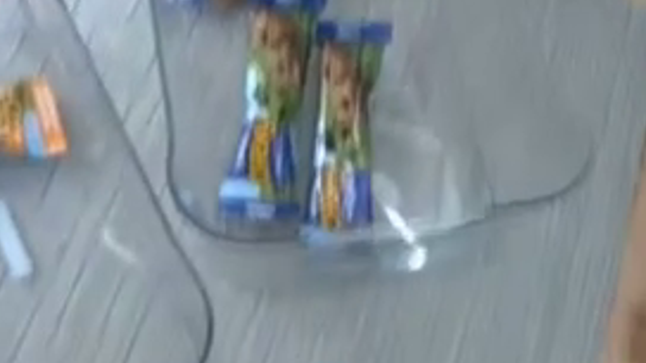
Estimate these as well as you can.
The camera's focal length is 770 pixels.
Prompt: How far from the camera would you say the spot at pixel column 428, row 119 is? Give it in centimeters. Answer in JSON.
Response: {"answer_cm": 43.2}

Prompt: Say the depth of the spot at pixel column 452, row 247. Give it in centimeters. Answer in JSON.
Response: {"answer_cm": 40.1}

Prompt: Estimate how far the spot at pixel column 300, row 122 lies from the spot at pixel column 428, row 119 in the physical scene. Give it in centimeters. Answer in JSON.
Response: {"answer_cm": 7.2}

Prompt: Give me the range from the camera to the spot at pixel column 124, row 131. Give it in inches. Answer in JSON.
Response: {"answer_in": 16.5}

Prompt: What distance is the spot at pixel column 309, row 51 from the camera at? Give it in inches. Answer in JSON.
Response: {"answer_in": 16.9}

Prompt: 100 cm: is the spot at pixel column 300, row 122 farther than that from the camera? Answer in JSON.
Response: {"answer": false}

